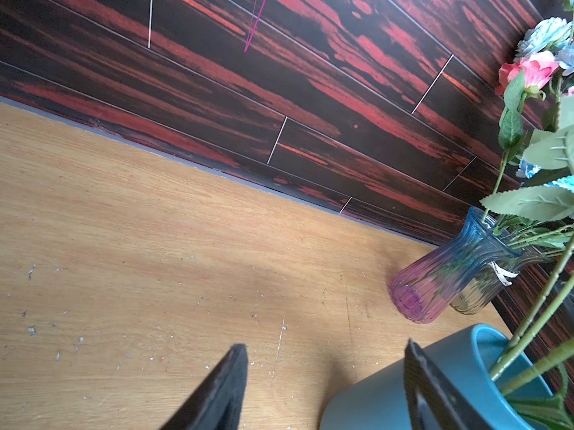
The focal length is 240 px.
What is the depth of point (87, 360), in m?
0.222
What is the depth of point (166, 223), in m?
0.354
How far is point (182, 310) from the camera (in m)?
0.288
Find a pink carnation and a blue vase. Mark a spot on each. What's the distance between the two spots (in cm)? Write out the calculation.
Pink carnation: pixel (540, 66), depth ≈ 38.6 cm
Blue vase: pixel (473, 348), depth ≈ 16.8 cm
Difference across the image ≈ 39.8 cm
Depth difference = 38.6 - 16.8 = 21.8 cm
Total distance = √(difference across the image² + depth difference²) = √(39.8² + 21.8²) = 45.4 cm
